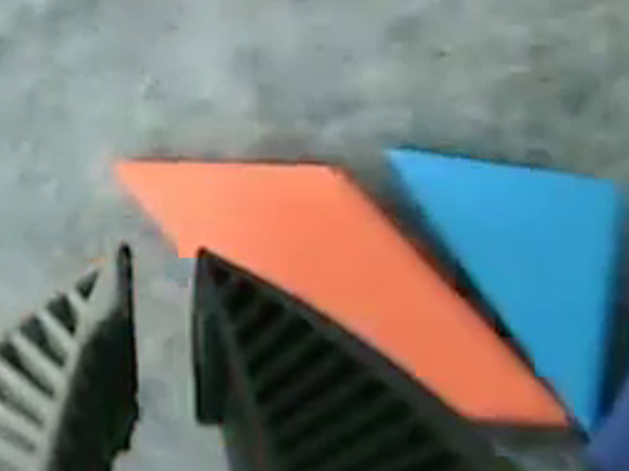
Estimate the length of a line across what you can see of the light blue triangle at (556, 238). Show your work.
Physical size ≈ 2.4 cm
Edges: (482, 295), (621, 191)
Apparent size = √((621 − 482)² + (295 − 191)²) = 174 px
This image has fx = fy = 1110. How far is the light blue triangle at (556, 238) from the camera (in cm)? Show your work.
Depth = focal length × physical size / apparent size = 1110 × 2.4 / 174 = 15.3 cm
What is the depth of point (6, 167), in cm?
17.8
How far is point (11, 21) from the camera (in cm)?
18.8
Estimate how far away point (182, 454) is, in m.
0.160
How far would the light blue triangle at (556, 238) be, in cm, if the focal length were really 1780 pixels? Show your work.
Depth = focal length × physical size / apparent size = 1780 × 2.4 / 174 = 24.6 cm
